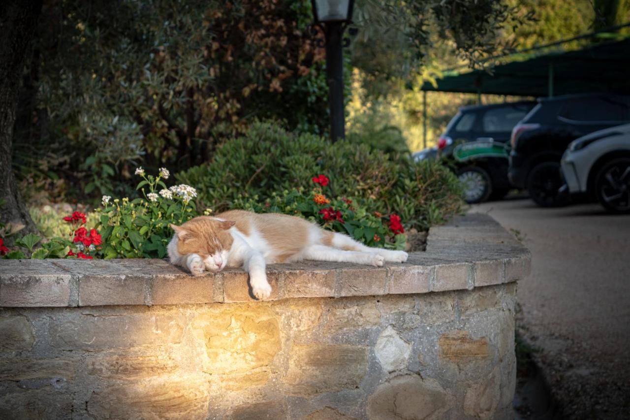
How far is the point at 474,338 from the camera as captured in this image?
3848 millimetres

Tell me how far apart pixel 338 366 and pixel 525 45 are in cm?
2738

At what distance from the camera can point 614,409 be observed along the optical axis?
464cm

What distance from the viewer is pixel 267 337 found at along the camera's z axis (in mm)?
3502

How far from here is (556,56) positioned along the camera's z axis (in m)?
16.0

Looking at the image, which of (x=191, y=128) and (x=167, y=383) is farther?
(x=191, y=128)

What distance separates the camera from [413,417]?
3.74 m

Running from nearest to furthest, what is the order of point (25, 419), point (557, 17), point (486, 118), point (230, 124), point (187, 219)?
point (25, 419) → point (187, 219) → point (230, 124) → point (486, 118) → point (557, 17)

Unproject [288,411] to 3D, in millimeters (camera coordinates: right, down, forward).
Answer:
(-131, 982, 3557)

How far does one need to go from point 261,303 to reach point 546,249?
266 inches

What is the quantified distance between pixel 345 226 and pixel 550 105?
30.9 ft

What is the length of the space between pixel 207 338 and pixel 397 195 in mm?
3125

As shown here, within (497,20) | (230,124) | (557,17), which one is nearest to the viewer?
(497,20)

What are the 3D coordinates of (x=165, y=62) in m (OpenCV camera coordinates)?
(-1.57, -1.54, 7.64)

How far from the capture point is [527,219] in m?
11.9

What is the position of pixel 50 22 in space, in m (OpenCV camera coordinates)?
(-2.81, -1.99, 7.76)

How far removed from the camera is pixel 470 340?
3.84 m

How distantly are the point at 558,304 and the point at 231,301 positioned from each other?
4.56 meters

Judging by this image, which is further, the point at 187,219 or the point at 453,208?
the point at 453,208

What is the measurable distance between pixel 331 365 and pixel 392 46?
9.85 m

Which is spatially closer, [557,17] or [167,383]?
[167,383]

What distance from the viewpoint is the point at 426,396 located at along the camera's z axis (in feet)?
12.3

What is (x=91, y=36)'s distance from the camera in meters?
7.57
